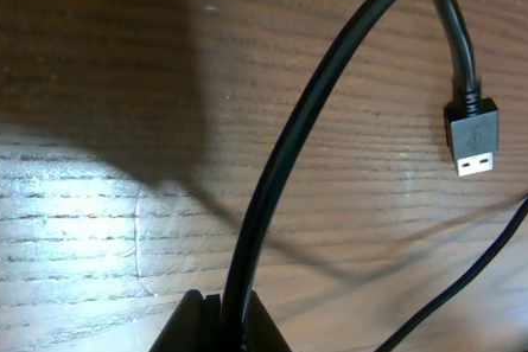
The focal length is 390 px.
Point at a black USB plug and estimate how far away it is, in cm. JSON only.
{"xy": [471, 114], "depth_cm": 13.1}
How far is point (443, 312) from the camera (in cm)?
24.5
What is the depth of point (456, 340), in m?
0.29
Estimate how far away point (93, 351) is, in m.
0.14
